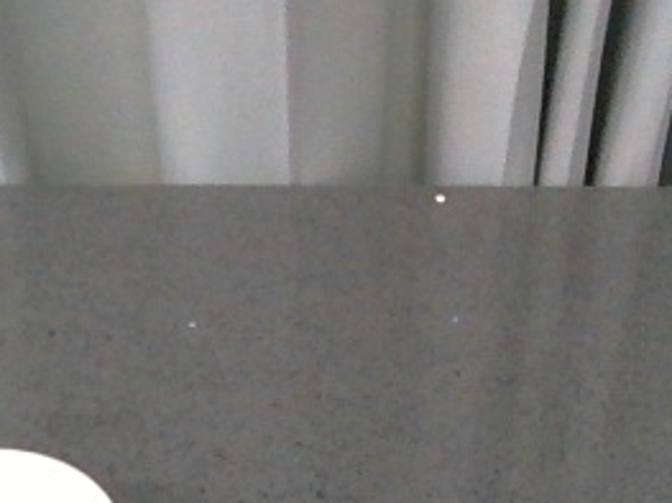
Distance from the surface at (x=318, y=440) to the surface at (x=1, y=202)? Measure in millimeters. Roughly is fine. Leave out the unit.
329
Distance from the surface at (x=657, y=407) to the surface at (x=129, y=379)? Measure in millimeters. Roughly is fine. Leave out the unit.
263
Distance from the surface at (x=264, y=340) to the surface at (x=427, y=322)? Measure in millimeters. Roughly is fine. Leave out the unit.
91
